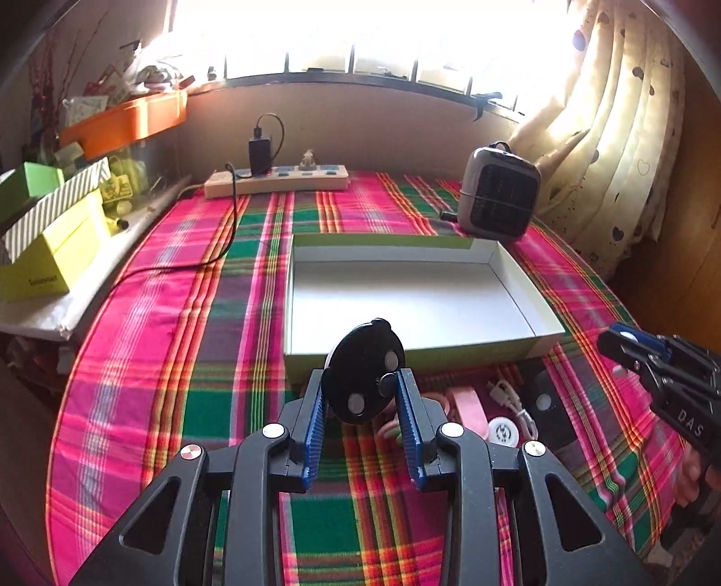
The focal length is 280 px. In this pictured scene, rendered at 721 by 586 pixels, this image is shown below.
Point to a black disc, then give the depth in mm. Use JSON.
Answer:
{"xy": [364, 372], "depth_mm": 114}

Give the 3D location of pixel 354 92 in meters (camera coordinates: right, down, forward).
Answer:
(-0.012, -0.458, 0.467)

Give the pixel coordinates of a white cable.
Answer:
[509, 397]

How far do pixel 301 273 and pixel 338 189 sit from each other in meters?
0.248

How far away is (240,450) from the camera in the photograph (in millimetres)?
64

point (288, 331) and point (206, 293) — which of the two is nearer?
point (288, 331)

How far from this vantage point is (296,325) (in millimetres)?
227

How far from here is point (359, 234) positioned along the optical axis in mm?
277

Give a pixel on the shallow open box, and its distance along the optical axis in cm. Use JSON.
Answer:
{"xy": [406, 298], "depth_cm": 26.6}

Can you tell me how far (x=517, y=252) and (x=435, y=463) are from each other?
0.398 metres

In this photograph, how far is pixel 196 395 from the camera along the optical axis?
0.172 meters

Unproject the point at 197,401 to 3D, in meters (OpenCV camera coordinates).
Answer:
(-0.119, 0.069, 0.170)

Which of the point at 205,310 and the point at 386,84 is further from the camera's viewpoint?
the point at 386,84

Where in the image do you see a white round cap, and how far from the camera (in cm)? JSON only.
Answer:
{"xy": [503, 431], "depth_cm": 15.7}

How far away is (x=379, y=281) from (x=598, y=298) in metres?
0.363

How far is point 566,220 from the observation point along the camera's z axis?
0.644 m

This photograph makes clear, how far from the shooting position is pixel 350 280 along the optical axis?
27.6 cm

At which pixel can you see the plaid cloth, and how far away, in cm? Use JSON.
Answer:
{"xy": [149, 343], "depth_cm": 19.5}

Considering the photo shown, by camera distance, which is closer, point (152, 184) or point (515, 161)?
point (515, 161)

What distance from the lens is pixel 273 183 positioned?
1.386ft

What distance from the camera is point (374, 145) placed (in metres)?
0.553

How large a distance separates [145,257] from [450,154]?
65.3 centimetres
